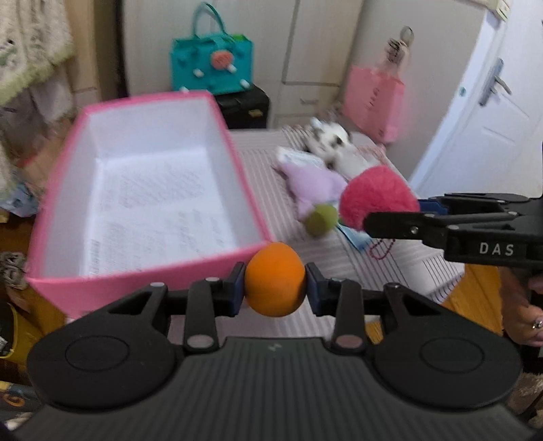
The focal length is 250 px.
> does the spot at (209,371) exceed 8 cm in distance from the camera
No.
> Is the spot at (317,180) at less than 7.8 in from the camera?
No.
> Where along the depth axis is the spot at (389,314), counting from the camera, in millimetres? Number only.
73
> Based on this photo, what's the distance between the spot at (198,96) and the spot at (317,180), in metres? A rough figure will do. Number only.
0.22
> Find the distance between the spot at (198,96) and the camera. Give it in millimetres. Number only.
350
